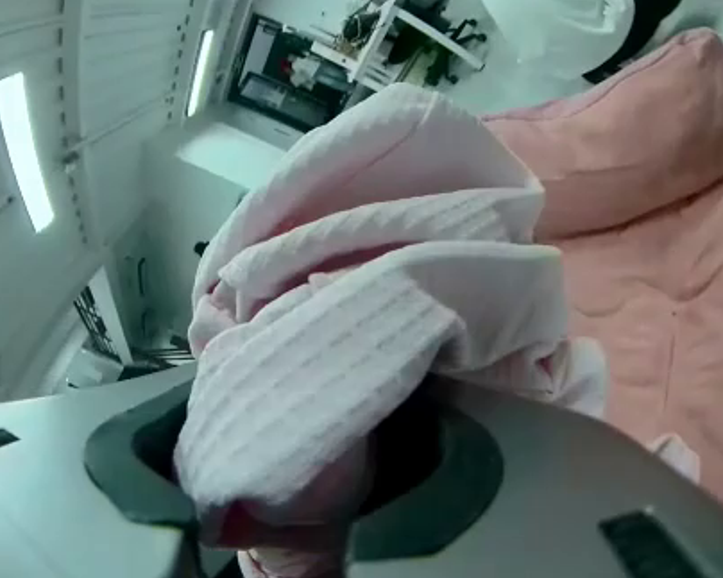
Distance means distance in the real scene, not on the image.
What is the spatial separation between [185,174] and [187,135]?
0.786 m

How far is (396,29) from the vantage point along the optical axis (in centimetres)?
168.5

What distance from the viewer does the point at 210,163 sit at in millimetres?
3024

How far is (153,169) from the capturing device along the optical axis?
2.814 meters

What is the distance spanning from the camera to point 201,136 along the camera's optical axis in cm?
320.3

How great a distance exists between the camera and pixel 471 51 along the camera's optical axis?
161.2cm

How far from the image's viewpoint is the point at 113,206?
2.496 metres

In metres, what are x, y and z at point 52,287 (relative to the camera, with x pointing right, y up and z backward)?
(-3.481, -0.196, -1.907)

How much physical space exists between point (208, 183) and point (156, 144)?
96.4 cm

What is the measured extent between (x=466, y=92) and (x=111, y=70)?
10.466 ft

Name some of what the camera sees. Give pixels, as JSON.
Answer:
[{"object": "seat", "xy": [689, 228]}, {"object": "cloth", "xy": [385, 299]}]

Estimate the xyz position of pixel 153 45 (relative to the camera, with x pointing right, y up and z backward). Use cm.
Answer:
(-219.3, 264.5, -162.4)

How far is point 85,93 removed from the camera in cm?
103.5

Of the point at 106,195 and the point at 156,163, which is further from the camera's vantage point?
the point at 156,163

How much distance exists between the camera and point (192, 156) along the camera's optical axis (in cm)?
288.7

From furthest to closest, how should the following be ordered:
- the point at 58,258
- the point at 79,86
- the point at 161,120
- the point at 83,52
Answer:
1. the point at 161,120
2. the point at 58,258
3. the point at 79,86
4. the point at 83,52

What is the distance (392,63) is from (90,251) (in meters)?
4.138

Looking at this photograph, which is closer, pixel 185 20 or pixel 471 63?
pixel 471 63
